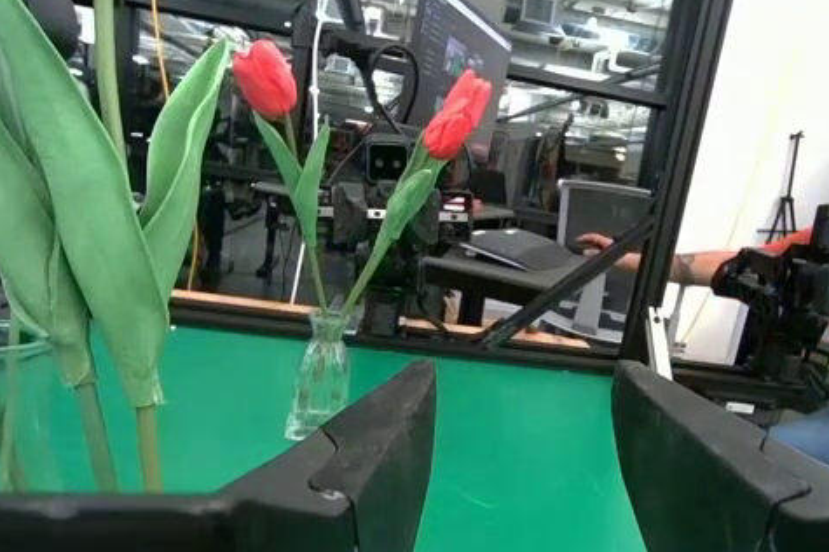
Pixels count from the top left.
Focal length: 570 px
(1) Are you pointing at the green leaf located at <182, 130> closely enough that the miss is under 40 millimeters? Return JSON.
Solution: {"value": false}
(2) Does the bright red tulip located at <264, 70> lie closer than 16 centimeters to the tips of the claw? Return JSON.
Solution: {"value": false}
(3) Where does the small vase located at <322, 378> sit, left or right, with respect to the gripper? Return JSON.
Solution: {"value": "left"}
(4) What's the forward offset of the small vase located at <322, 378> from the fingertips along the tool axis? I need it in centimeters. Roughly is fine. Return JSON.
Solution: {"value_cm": 35}
